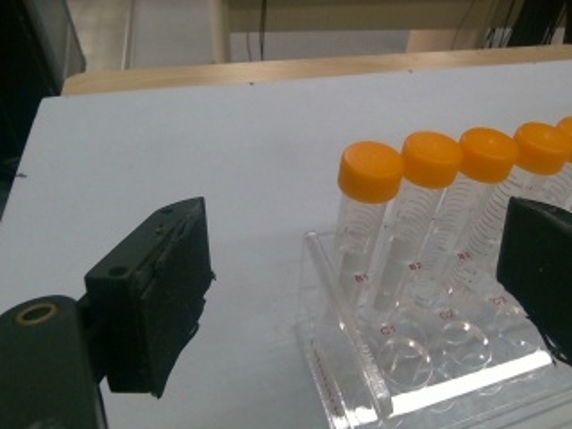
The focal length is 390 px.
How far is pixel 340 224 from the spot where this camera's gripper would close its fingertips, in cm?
3.1

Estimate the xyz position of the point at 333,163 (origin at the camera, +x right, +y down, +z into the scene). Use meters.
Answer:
(0.041, -0.043, 0.326)

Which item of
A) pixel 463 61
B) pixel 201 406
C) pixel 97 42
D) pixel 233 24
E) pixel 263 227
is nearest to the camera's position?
pixel 201 406

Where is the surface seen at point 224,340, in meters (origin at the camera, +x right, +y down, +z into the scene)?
(-0.032, 0.067, 0.209)

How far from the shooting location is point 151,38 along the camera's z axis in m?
2.332

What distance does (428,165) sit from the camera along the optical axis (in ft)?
0.418

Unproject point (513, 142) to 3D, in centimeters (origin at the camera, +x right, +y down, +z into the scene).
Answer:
(8.4, -2.7, 13.7)

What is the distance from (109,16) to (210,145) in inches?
107.87

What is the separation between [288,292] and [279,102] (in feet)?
0.763

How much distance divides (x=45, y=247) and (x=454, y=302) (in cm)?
23.9

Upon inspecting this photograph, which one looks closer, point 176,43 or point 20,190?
point 20,190

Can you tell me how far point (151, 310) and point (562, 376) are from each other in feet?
0.727

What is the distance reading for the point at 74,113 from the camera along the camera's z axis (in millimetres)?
369

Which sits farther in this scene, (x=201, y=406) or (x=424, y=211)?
(x=201, y=406)

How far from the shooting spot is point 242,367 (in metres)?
0.198

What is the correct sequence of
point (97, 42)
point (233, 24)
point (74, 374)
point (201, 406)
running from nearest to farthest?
1. point (74, 374)
2. point (201, 406)
3. point (233, 24)
4. point (97, 42)

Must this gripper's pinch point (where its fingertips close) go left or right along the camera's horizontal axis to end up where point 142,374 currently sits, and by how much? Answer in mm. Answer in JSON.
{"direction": "left", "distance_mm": 43}

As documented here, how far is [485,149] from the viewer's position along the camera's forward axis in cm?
13.3

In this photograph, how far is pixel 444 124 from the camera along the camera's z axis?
38.2cm

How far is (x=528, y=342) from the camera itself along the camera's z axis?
0.450 ft

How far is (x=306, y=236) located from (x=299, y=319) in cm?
7.2

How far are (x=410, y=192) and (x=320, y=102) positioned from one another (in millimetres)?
288

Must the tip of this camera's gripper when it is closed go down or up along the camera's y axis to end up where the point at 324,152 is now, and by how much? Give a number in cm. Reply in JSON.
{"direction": "up", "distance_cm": 5.6}

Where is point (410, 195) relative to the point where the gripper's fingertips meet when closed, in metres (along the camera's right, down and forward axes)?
(0.027, -0.009, 0.027)

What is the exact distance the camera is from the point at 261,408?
0.184 meters

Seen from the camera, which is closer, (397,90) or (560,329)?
(560,329)

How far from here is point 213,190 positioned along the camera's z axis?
296 millimetres
